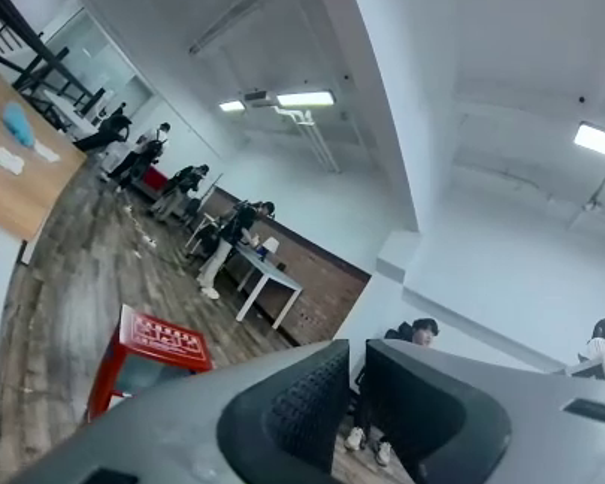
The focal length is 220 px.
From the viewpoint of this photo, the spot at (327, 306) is 3.10m away.
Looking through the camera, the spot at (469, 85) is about 1.60m away.
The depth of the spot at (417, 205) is 2.10m.
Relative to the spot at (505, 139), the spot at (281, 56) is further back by 1.33m.
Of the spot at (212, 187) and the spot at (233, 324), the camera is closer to the spot at (233, 324).
